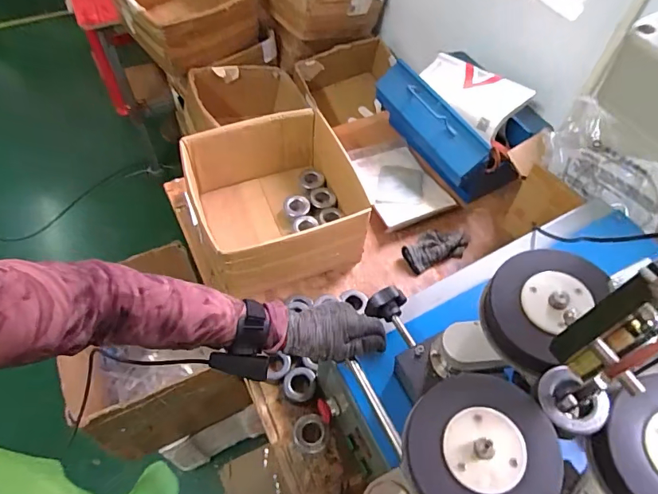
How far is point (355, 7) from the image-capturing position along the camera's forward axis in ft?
4.387

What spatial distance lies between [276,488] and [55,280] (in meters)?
1.106

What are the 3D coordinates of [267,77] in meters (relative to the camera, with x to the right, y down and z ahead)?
(-0.192, -0.527, 1.415)

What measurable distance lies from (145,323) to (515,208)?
82.3cm

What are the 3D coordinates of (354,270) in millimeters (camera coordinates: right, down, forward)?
(55, 52, 1004)

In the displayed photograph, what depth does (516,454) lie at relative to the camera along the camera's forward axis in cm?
40.1

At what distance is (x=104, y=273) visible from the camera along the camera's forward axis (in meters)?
0.441

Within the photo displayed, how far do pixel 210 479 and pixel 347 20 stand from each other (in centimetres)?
140.6

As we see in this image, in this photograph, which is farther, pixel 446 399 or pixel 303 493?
pixel 303 493

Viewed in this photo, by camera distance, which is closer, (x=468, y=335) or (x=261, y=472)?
(x=468, y=335)

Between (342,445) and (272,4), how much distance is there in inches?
49.20

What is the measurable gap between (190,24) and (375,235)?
29.34 inches

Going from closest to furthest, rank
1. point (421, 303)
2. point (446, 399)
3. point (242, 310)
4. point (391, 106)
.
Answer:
point (446, 399) → point (242, 310) → point (421, 303) → point (391, 106)

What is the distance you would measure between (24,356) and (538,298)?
48.1 centimetres

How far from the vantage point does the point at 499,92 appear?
100.8cm

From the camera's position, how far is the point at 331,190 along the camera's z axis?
1.065 metres

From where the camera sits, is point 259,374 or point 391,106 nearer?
point 259,374

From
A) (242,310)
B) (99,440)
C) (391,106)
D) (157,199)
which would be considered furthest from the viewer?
(157,199)

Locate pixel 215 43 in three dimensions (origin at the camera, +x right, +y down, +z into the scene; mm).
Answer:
(-317, -569, 1269)

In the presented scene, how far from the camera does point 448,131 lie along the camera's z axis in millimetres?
1012

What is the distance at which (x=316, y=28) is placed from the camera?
1.370 metres

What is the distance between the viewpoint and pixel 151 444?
100.6 cm

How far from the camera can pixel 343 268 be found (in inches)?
39.40
